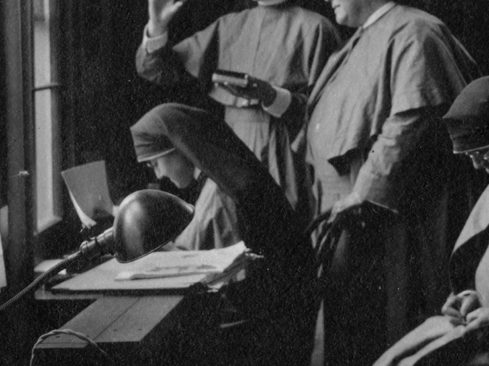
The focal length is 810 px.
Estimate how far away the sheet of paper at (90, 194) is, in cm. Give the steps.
Opposite edges: (71, 167), (95, 225)
Real size ≈ 16.4 cm
Size in pixels = √((95 − 71)² + (225 − 167)²) = 63 px
Depth = focal length × real size / size in pixels = 810 × 16.4 / 63 = 210.9 cm
